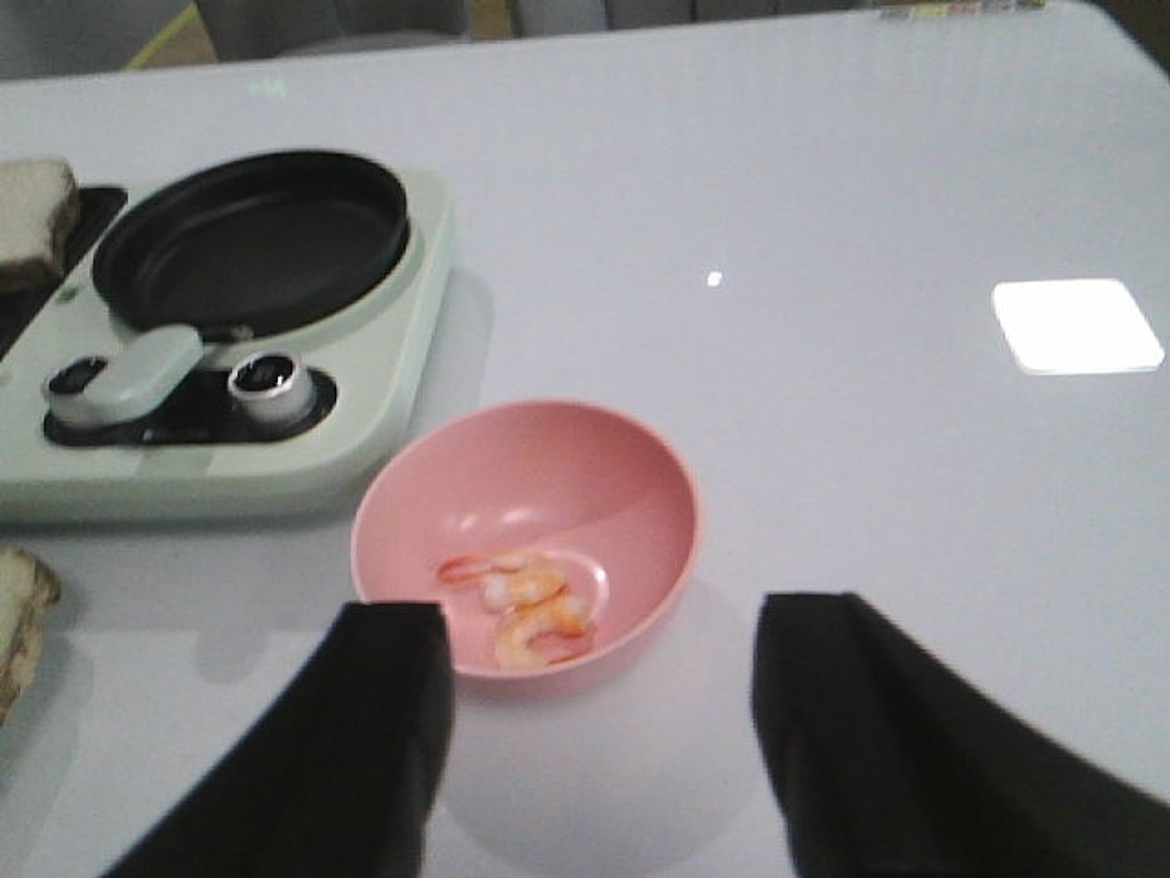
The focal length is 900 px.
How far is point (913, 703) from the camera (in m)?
0.091
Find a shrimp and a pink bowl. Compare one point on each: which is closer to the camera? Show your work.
Shrimp: at (562, 613), depth: about 35.4 cm
Pink bowl: at (571, 483), depth: about 39.2 cm
Comparison: 35.4 < 39.2
Answer: shrimp
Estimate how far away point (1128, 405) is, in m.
0.430
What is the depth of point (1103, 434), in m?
0.418
